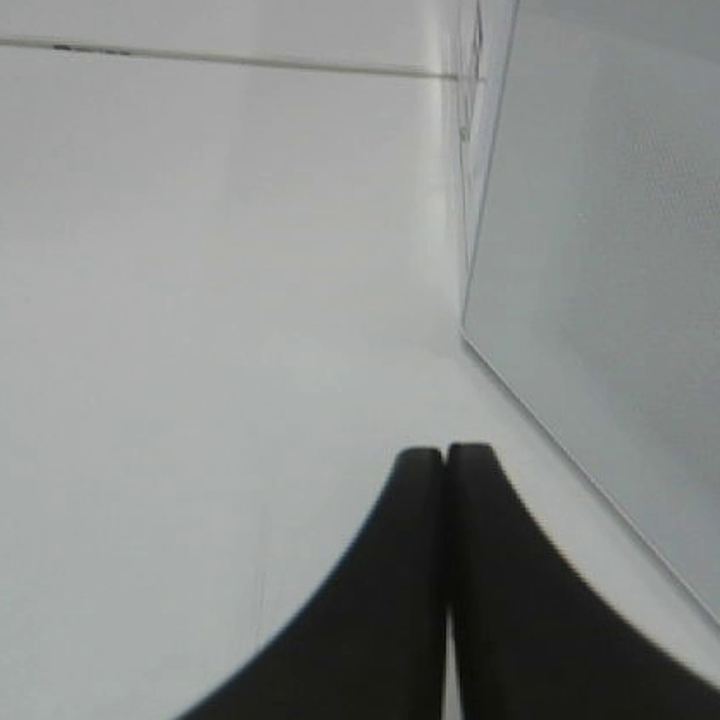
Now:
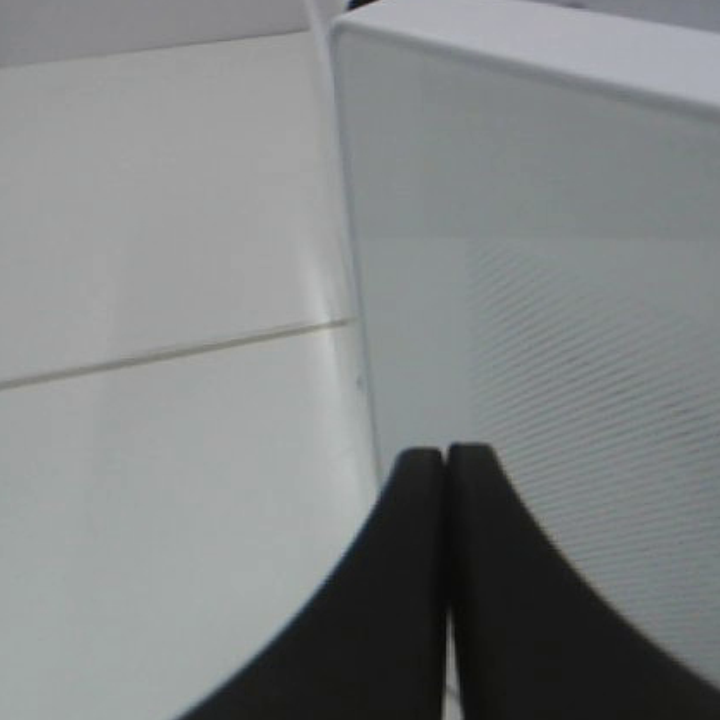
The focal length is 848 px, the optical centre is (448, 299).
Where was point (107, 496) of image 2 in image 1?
[241, 172]
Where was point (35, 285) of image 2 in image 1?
out of view
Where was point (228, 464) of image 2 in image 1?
[340, 172]
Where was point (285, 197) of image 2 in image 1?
out of view
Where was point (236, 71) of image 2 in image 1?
out of view
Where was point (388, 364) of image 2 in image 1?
[516, 119]
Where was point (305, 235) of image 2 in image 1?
out of view
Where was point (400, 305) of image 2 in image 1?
[541, 75]
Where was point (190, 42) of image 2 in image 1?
out of view
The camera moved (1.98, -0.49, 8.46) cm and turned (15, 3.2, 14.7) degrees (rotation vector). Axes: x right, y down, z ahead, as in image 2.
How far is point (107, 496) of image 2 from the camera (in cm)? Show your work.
In image 1: (241, 172)
Lens distortion: small
Corrected for the turn = (241, 172) rotated by (-15, -3.2, -14.7) degrees = (192, 457)
Disparity in x = 192 − 107 = 85 px
Pixels from centre = 192 − 448 = -256 px
Depth = (focal length × move right − pixels from centre × move ahead) / disparity = (848 × 1.98 − (-256) × 8.46) / 85 = (1679.04 − (-2165.76)) / 85 = 3844.8 / 85 = 45.2 cm
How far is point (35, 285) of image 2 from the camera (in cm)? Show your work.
In image 1: out of view, so can't triangulate
Estimated depth ≈ 64.7 cm
